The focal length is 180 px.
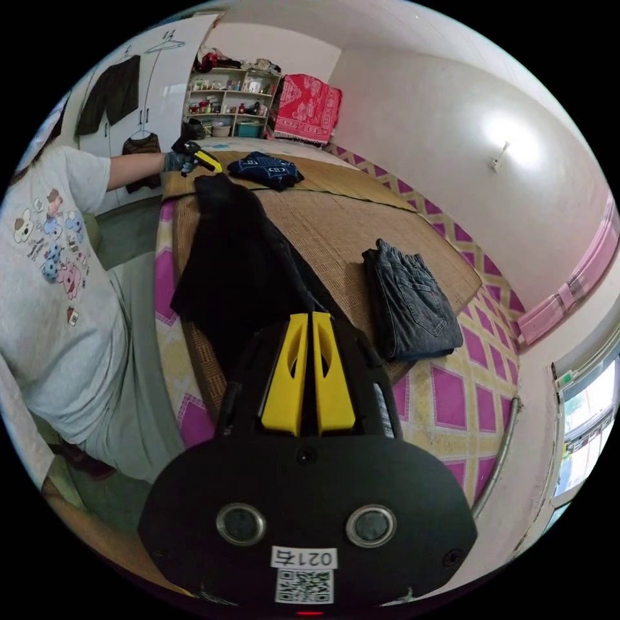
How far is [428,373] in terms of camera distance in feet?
1.391

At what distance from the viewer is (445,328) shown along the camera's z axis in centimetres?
42.8

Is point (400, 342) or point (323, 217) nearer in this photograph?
point (400, 342)

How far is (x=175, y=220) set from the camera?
441 mm

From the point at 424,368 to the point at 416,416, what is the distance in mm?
137

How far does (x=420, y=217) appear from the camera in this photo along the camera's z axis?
1358mm

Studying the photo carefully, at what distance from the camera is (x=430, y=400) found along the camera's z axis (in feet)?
1.248

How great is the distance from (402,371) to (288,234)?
513 millimetres

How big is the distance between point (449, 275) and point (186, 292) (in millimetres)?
1189

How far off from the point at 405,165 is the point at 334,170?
86.7 centimetres

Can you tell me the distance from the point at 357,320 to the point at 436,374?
0.289 metres

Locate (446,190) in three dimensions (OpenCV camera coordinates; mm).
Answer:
(1277, -1171, 1184)

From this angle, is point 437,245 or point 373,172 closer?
point 437,245

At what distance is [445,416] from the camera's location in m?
0.365

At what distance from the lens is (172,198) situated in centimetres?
50.1

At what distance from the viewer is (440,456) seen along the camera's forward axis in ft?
0.973

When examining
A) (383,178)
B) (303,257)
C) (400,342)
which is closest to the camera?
(400,342)

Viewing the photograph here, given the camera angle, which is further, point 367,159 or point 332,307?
point 367,159

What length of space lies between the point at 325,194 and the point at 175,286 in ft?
2.877

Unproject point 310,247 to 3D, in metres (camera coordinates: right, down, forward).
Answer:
(-0.002, -0.210, 0.543)

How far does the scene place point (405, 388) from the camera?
381mm

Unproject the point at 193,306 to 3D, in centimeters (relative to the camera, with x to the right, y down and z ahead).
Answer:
(-22.8, -1.7, 31.0)

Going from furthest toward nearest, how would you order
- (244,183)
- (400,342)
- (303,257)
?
(244,183), (303,257), (400,342)
